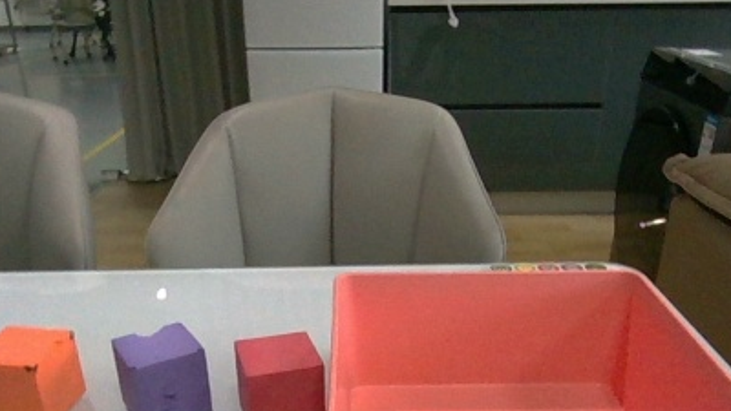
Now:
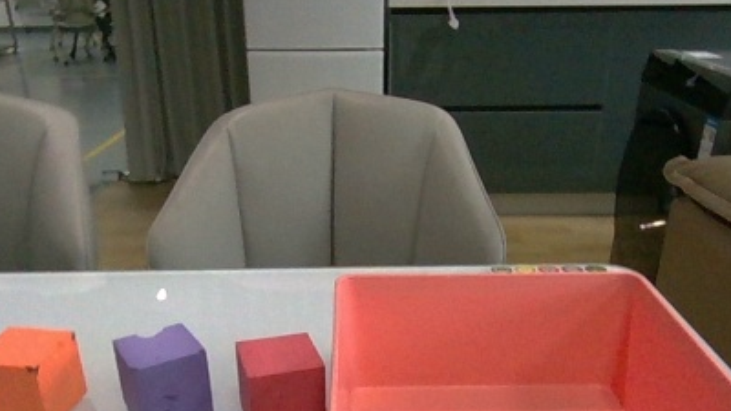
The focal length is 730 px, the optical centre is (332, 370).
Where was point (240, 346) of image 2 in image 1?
[239, 344]
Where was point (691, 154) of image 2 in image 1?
[691, 152]
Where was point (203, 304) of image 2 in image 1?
[202, 302]
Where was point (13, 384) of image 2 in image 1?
[12, 383]
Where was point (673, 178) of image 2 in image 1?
[673, 176]
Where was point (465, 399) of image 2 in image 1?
[464, 397]
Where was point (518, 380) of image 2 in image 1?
[517, 379]
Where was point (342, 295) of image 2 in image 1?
[341, 293]
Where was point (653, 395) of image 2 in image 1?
[653, 393]
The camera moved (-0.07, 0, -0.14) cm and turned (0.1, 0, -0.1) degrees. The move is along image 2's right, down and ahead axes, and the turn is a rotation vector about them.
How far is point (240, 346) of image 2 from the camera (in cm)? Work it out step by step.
In image 1: (239, 344)
Lens distortion: small
Corrected for the turn = (239, 344) rotated by (-0.1, 0, 0.1) degrees = (239, 345)
Shift in x = 239 − 240 = -1 px, too small to triangulate
Depth by eye ≈ 57.8 cm
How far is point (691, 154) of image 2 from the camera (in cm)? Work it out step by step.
In image 1: (691, 152)
Lens distortion: small
Corrected for the turn = (691, 152) rotated by (-0.1, 0, 0.1) degrees = (691, 154)
Shift in x = 691 − 691 = 0 px, too small to triangulate
Depth by eye ≈ 180.4 cm
